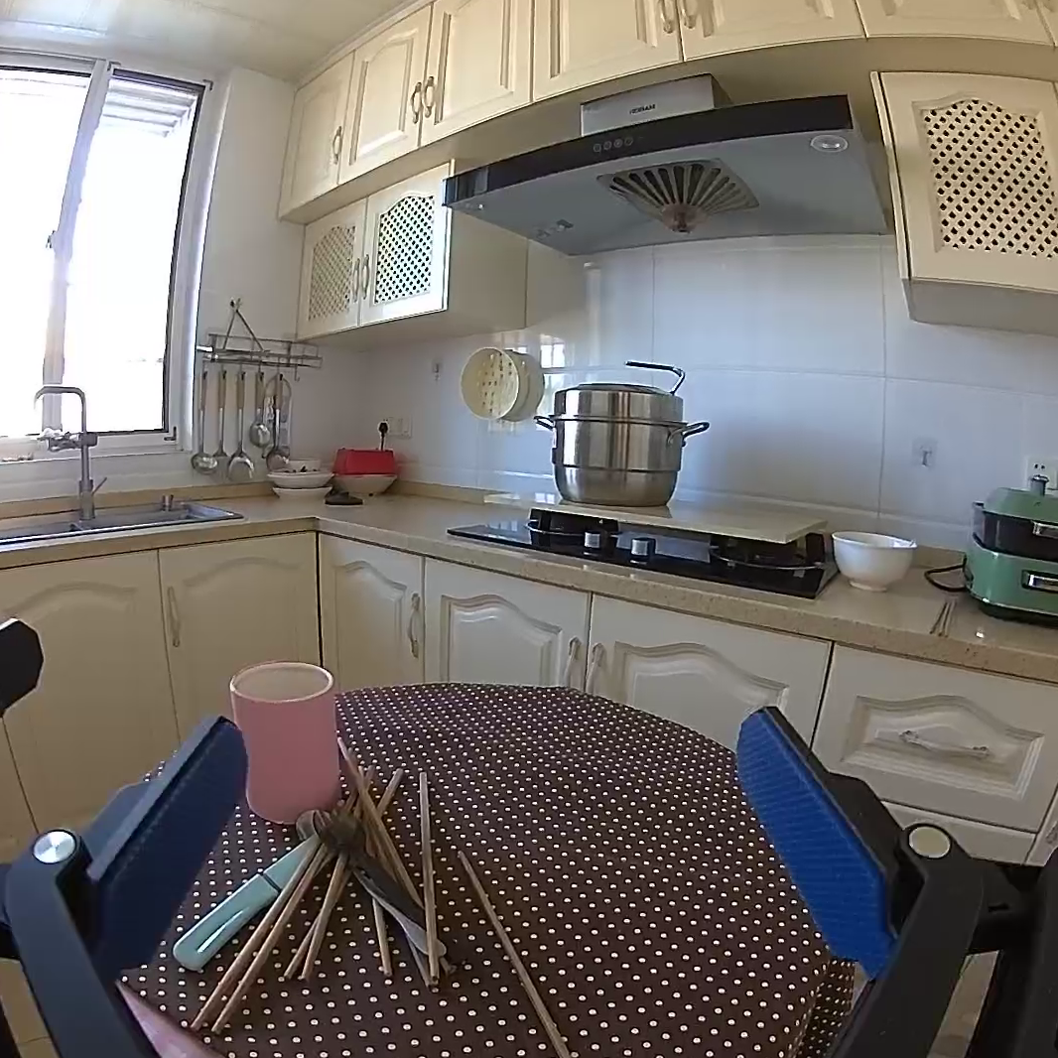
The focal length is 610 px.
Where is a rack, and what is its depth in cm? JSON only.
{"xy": [276, 354], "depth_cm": 192.4}
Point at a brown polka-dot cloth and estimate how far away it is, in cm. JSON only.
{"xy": [673, 950], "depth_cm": 30.6}
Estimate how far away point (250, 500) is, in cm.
181.9
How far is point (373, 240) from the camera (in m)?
1.695
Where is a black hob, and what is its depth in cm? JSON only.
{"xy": [733, 561], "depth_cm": 107.4}
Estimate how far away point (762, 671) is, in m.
0.819
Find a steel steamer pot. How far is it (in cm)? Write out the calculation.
Position in the image: (617, 435)
Edge pixels: (554, 470), (682, 419)
Span in pixels = sqrt((682 - 554)**2 + (470 - 419)**2) = 138 px
Actual span ~ 29.0 cm
Depth = focal length * actual span / span in pixels = 610 * 29.0 / 138 = 128.2 cm
